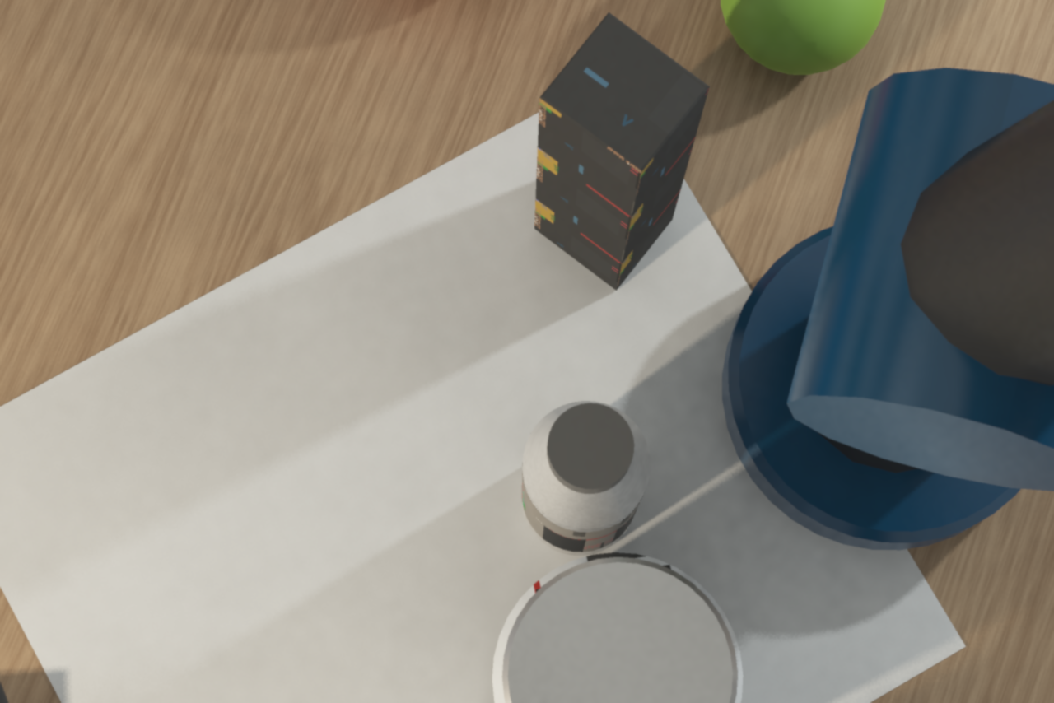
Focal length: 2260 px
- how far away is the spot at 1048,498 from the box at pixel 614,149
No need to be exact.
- 28 cm.
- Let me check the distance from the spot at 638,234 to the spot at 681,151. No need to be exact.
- 6 cm.
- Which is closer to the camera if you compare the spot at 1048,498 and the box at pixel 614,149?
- The box at pixel 614,149.
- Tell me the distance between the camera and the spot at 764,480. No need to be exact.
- 89 cm.
